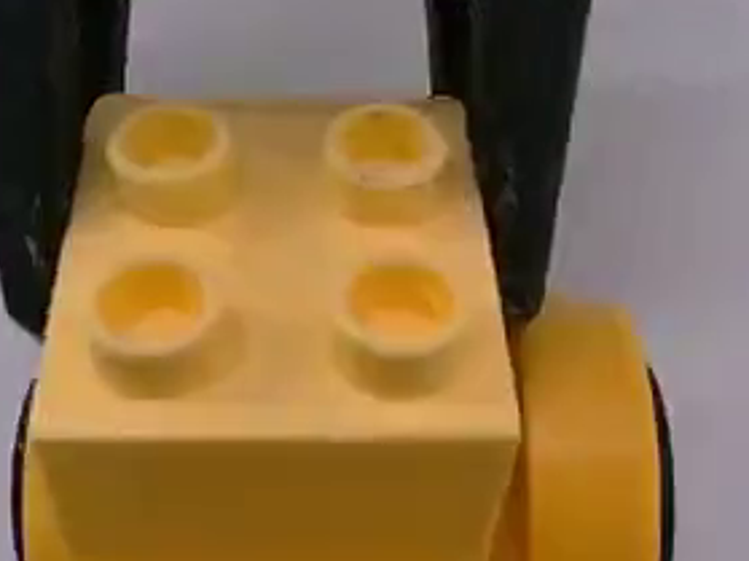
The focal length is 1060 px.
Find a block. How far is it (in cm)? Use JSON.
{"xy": [280, 382], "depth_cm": 7.2}
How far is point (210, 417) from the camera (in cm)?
7.0
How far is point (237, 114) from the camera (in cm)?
8.9
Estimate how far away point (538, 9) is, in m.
0.079
